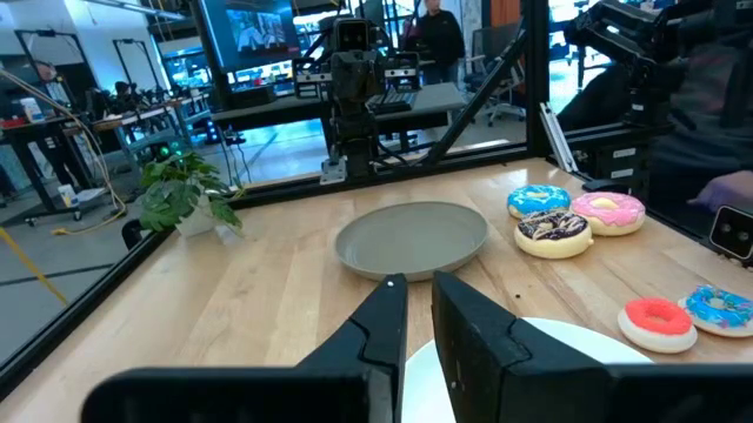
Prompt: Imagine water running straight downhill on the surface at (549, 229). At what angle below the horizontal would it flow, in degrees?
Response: about 1°

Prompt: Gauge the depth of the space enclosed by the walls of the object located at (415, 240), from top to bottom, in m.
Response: about 0.016 m

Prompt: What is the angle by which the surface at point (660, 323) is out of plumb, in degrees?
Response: about 88°

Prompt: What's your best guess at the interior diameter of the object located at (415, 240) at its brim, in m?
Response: about 0.180 m

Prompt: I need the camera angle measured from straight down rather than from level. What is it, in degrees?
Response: about 67°

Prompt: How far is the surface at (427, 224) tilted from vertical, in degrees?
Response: about 82°

